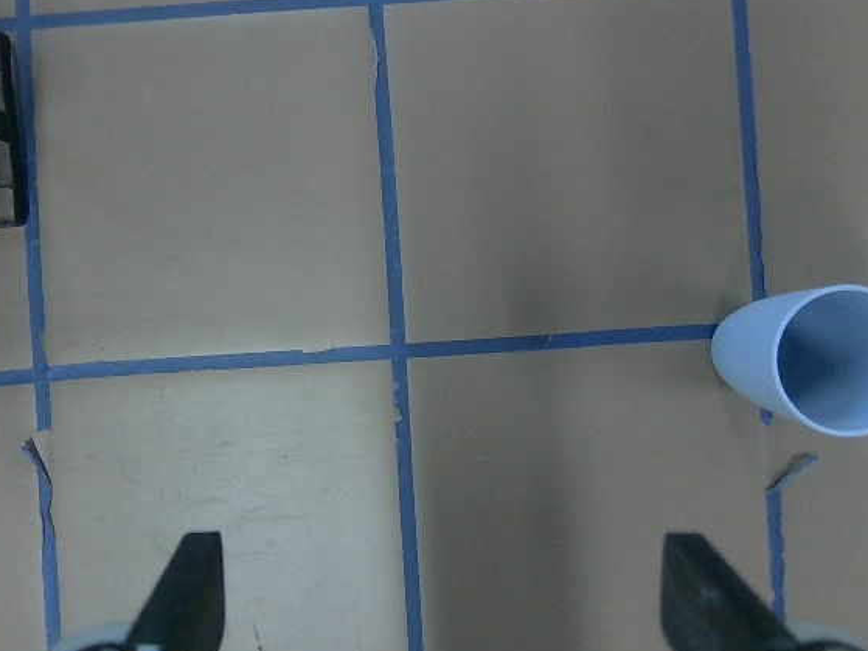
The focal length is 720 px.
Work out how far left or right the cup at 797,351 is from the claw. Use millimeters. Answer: right by 258 millimeters
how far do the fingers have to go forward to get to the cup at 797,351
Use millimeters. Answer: 313 millimeters
